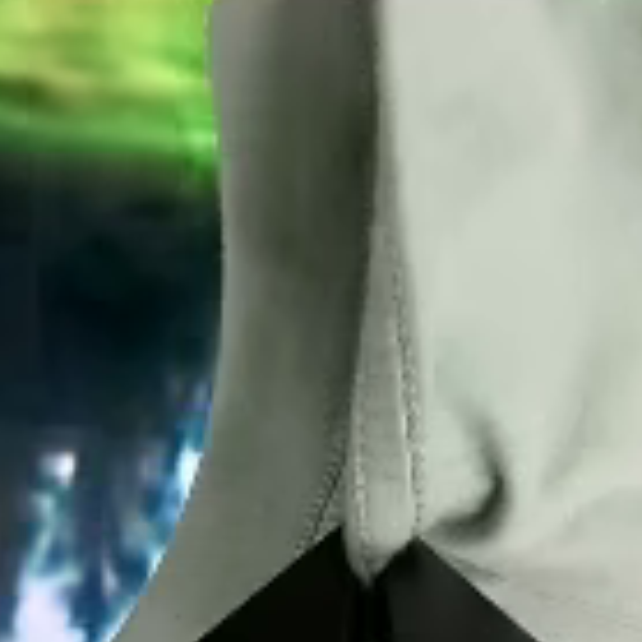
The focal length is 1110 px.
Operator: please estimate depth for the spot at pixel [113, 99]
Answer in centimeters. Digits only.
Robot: 21.2
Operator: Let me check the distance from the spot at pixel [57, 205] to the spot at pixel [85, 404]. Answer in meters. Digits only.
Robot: 0.042
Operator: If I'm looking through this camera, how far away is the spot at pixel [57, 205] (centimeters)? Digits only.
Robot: 21.9
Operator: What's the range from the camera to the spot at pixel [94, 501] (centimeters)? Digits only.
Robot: 23.9
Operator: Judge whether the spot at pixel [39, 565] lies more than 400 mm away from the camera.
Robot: nope
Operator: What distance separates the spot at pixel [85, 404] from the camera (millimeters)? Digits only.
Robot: 232
